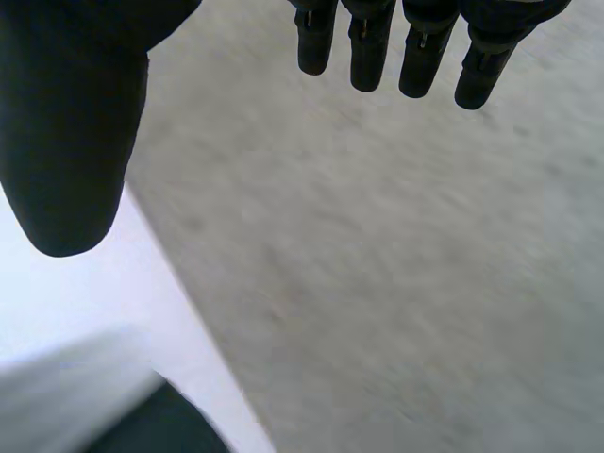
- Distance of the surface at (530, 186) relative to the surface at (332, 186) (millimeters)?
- about 305 mm
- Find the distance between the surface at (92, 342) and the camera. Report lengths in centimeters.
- about 36.8 cm
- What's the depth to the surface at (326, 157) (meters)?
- about 0.610 m
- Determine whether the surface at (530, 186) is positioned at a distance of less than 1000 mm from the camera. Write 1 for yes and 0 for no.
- 1
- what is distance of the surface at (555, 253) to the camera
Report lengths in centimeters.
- about 55.8 cm
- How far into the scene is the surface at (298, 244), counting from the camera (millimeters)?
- about 606 mm
